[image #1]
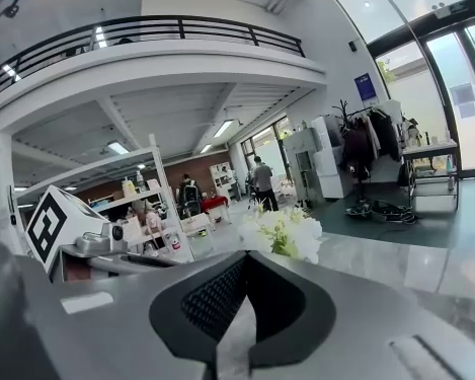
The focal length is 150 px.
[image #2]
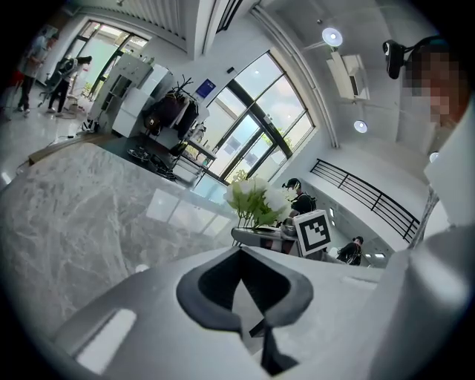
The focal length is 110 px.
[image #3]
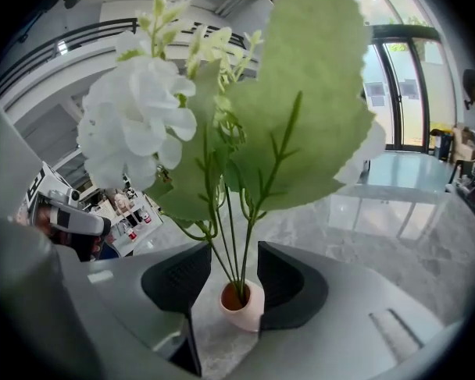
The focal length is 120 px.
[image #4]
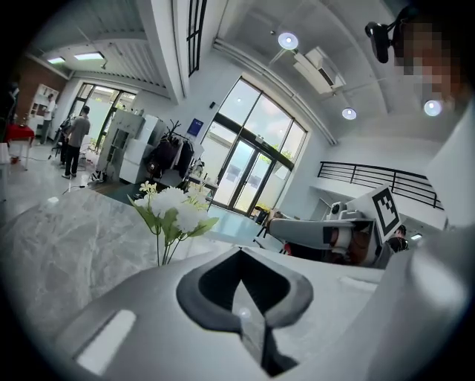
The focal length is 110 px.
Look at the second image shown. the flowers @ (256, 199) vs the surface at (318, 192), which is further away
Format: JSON {"result": "surface at (318, 192)"}
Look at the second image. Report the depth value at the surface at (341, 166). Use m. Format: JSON {"result_m": 3.64}
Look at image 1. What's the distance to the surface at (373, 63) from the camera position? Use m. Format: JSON {"result_m": 1.54}
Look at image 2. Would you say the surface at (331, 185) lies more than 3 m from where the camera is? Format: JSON {"result": true}
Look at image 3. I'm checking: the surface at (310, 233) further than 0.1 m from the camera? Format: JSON {"result": true}
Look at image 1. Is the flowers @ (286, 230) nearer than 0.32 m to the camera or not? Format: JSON {"result": true}
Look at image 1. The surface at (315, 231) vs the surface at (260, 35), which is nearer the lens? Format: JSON {"result": "surface at (315, 231)"}
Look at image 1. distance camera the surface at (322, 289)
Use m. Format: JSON {"result_m": 0.06}
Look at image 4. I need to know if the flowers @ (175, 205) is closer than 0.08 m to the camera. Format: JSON {"result": false}
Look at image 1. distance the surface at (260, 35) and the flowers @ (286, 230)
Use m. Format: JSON {"result_m": 3.56}
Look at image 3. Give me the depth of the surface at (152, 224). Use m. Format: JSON {"result_m": 1.31}
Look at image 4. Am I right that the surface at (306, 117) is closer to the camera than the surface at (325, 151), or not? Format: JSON {"result": true}
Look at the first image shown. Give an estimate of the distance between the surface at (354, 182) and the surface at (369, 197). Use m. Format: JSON {"result_m": 0.64}
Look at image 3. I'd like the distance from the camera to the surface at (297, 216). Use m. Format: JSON {"result_m": 0.31}
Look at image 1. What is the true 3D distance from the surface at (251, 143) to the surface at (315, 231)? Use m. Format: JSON {"result_m": 4.71}
